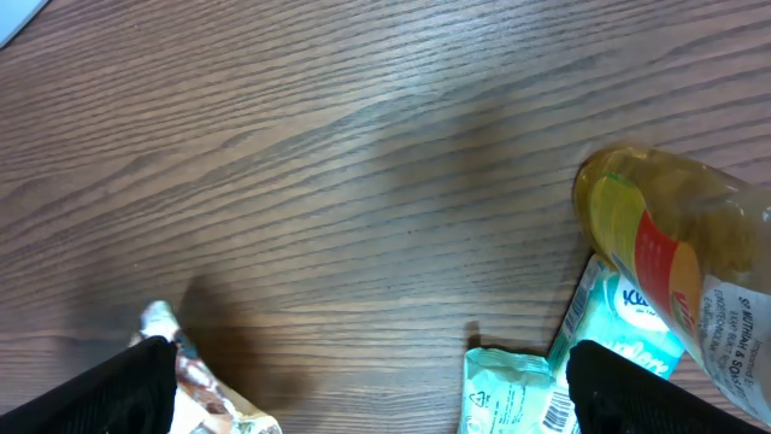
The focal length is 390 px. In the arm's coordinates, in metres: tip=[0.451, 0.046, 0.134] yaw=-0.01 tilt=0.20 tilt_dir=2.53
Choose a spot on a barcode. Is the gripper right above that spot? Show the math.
Barcode: pixel (576, 309)
Spot straight below the gripper: (424, 202)
Error right in the image ~ 0.088 m
Error up in the image ~ -0.054 m
Image right, in the arm's axes = (cos(yaw), sin(yaw)) = (cos(-0.01), sin(-0.01)) = (1.000, -0.010)
Image up, in the arm's axes = (-sin(yaw), cos(yaw)) = (0.010, 1.000)
Move = error right * image right + error up * image up = 0.088 * (1.000, -0.010) + (-0.054) * (0.010, 1.000) = (0.087, -0.055) m
New position = tip + move = (0.451, 0.046) + (0.087, -0.055) = (0.538, -0.009) m
Length of the move = sqrt(0.087**2 + (-0.055)**2) = 0.103 m
Lined up (within 0.02 m)? 0.103 >= 0.02, so no
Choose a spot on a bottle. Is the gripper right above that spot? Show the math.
Bottle: pixel (676, 218)
Spot straight below the gripper: (424, 202)
Error right in the image ~ 0.085 m
Error up in the image ~ 0.024 m (as if seen from straight overhead; perspective puts the point's pixel below the landing spot)
Image right, in the arm's axes = (cos(yaw), sin(yaw)) = (cos(-0.01), sin(-0.01)) = (1.000, -0.010)
Image up, in the arm's axes = (-sin(yaw), cos(yaw)) = (0.010, 1.000)
Move = error right * image right + error up * image up = 0.085 * (1.000, -0.010) + 0.024 * (0.010, 1.000) = (0.085, 0.023) m
New position = tip + move = (0.451, 0.046) + (0.085, 0.023) = (0.536, 0.069) m
Length of the move = sqrt(0.085**2 + 0.023**2) = 0.088 m
Lined up (within 0.02 m)? 0.088 >= 0.02, so no
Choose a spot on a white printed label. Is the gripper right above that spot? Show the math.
White printed label: pixel (735, 320)
Spot straight below the gripper: (424, 202)
Error right in the image ~ 0.081 m
Error up in the image ~ 0.012 m (as if seen from straight overhead; perspective puts the point's pixel below the landing spot)
Image right, in the arm's axes = (cos(yaw), sin(yaw)) = (cos(-0.01), sin(-0.01)) = (1.000, -0.010)
Image up, in the arm's axes = (-sin(yaw), cos(yaw)) = (0.010, 1.000)
Move = error right * image right + error up * image up = 0.081 * (1.000, -0.010) + 0.012 * (0.010, 1.000) = (0.081, 0.011) m
New position = tip + move = (0.451, 0.046) + (0.081, 0.011) = (0.532, 0.057) m
Length of the move = sqrt(0.081**2 + 0.011**2) = 0.082 m
Lined up (within 0.02 m)? 0.082 >= 0.02, so no
